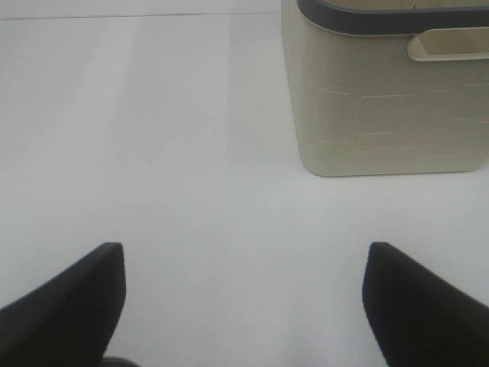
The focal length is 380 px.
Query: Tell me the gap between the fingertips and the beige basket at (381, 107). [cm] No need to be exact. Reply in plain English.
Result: Straight-line range from the fingertips to the beige basket at (381, 107): 30 cm.
